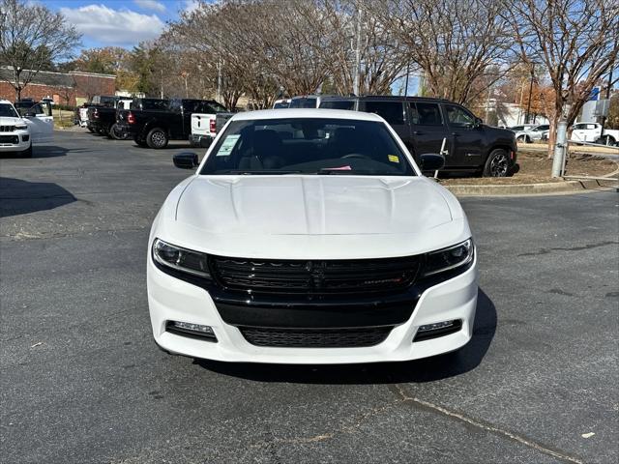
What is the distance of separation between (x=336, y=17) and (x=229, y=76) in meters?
13.4

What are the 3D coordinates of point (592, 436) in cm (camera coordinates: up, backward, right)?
(-106, -289, 146)

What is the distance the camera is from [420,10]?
657 inches

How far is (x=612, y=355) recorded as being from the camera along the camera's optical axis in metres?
3.88

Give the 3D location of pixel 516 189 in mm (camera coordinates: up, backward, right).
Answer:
(903, -12008, 4452)

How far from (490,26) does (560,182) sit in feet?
18.5

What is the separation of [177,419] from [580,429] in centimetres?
214

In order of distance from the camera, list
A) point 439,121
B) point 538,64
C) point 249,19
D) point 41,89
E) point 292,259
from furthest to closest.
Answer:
point 41,89 > point 249,19 > point 538,64 > point 439,121 > point 292,259

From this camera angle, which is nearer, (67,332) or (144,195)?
(67,332)

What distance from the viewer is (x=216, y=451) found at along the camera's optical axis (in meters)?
2.71

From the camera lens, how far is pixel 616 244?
7398mm

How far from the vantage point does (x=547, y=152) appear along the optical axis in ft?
64.6

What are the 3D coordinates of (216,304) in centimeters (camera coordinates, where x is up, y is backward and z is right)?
(-38, -291, -49)

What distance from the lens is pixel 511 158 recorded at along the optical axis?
13.6 metres

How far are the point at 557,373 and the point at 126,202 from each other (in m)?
7.77

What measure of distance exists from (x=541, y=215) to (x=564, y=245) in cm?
228

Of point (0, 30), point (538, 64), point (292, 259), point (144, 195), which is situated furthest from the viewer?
point (0, 30)

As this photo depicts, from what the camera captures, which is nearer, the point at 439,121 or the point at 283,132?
the point at 283,132

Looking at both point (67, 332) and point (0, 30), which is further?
point (0, 30)

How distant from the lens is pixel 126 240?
699 centimetres

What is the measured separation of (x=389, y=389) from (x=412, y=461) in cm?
68

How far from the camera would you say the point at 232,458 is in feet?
8.75

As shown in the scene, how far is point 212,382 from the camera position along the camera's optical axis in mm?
3377
